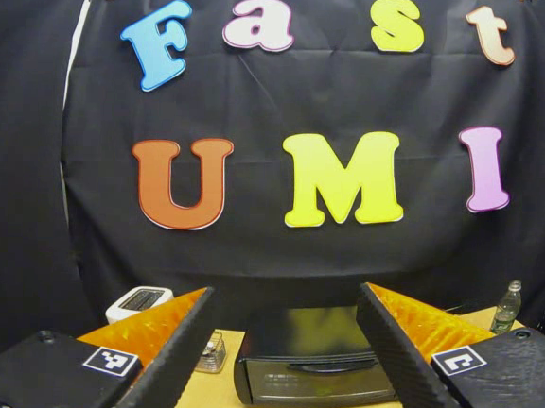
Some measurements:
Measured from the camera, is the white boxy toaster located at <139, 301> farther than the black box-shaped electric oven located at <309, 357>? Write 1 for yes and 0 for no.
1
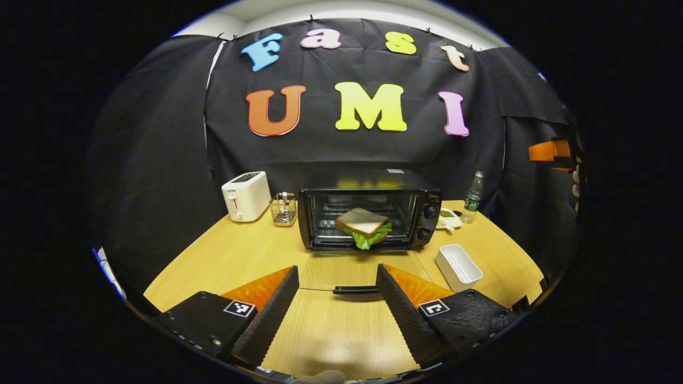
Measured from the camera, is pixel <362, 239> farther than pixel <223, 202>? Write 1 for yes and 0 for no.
0
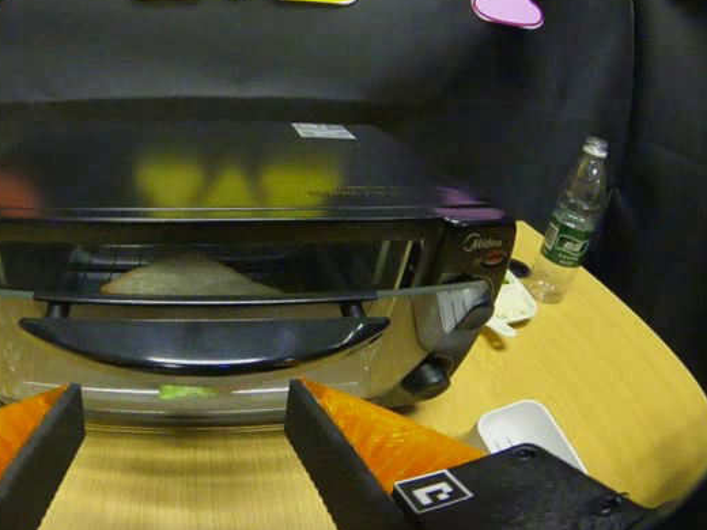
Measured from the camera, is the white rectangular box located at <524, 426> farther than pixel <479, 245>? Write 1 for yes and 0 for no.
1
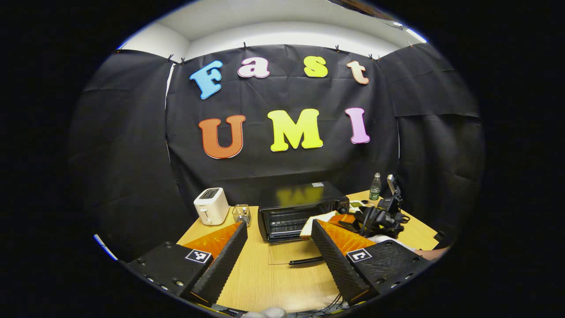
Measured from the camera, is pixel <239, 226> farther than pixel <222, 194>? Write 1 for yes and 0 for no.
0
